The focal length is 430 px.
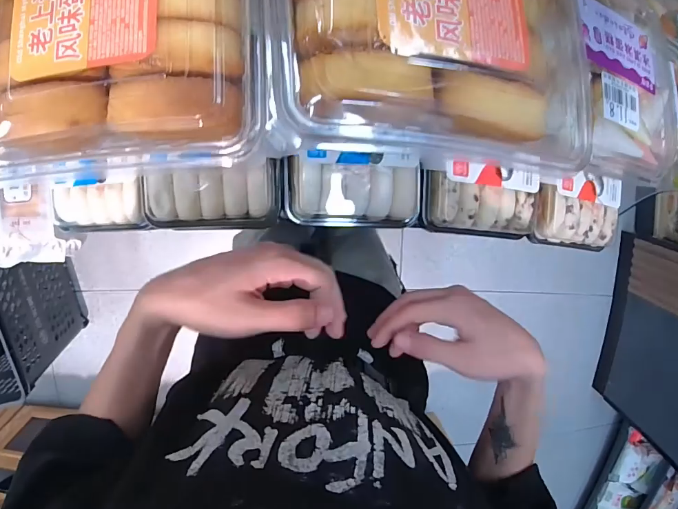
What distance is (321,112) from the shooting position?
163 mm

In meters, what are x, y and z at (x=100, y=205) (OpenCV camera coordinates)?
(-0.308, -0.073, 0.495)

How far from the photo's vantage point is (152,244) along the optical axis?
44.71 inches

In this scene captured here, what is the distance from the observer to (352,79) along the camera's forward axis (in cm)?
16.3

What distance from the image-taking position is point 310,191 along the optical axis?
45.0cm

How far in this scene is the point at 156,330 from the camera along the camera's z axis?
0.27 metres

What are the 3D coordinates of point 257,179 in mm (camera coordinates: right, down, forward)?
(-84, -81, 444)

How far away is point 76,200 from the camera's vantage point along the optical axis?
48.8 cm

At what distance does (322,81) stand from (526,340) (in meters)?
0.26

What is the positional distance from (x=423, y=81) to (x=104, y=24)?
13.2 centimetres

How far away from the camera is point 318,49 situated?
160 mm

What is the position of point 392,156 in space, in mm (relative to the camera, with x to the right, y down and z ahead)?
(60, -104, 446)

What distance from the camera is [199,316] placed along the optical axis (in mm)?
254

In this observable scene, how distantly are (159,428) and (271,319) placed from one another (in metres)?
0.12

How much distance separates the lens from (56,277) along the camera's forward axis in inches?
39.55

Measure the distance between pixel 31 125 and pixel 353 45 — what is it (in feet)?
0.46
